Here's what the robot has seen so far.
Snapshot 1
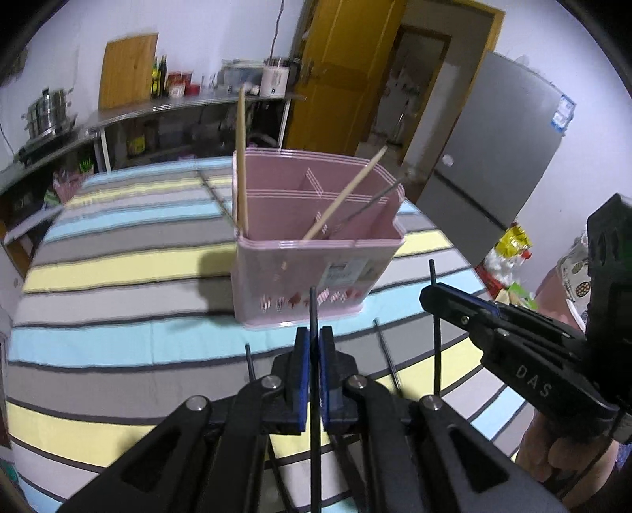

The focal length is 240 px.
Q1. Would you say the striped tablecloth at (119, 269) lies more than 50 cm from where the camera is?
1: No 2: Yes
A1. 1

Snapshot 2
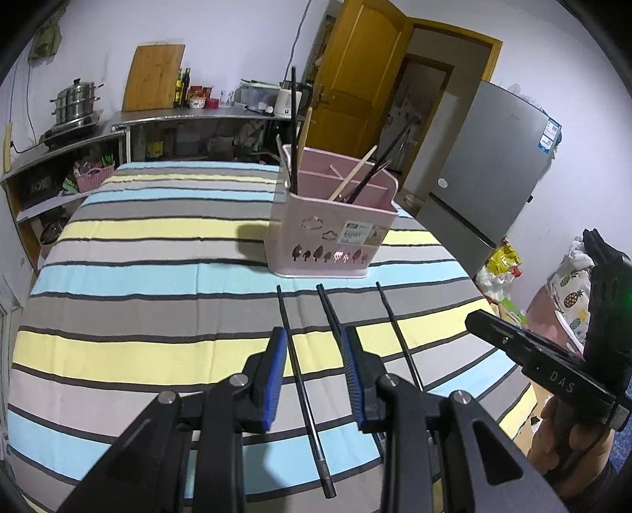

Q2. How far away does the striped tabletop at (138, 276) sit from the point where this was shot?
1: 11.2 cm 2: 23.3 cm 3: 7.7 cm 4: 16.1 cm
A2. 2

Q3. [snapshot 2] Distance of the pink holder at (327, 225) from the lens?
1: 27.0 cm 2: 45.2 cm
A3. 1

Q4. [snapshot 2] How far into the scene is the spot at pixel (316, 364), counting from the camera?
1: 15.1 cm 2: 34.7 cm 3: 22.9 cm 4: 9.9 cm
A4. 3

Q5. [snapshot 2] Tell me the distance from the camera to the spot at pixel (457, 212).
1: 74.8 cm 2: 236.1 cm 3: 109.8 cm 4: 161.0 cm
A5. 3

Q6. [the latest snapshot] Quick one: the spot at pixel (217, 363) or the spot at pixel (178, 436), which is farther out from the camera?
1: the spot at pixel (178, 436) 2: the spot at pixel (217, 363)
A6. 2

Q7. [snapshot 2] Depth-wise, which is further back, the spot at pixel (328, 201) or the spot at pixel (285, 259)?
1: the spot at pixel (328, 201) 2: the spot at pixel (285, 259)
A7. 2

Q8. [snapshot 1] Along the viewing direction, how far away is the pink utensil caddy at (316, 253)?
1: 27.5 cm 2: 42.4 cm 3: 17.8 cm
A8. 3

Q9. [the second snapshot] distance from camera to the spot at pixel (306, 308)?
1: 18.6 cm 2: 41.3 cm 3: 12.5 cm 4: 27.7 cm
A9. 4

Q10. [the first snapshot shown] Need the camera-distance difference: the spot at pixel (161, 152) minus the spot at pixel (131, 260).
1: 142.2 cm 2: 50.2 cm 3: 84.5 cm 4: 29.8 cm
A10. 3

